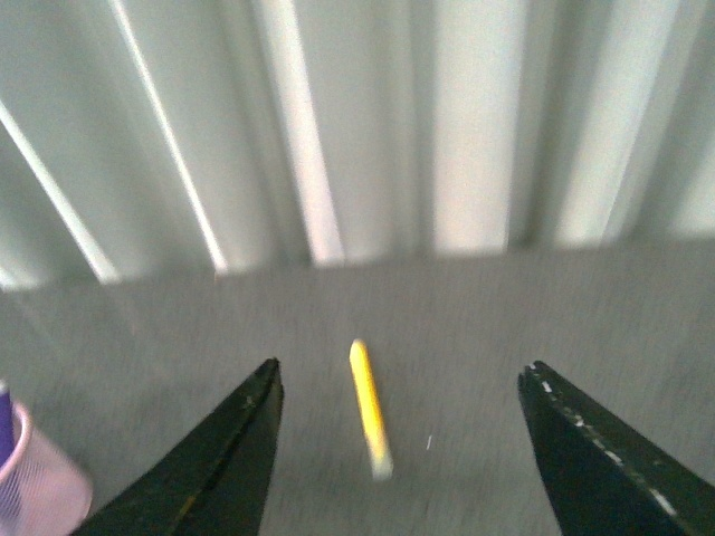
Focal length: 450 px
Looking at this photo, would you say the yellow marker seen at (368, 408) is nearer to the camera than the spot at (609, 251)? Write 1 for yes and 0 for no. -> 1
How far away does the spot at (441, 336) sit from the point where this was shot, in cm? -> 45.8
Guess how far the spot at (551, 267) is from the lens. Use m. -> 0.520
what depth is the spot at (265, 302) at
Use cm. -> 53.7
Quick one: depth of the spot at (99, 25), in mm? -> 450
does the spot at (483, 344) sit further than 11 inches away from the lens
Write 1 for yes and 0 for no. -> 1
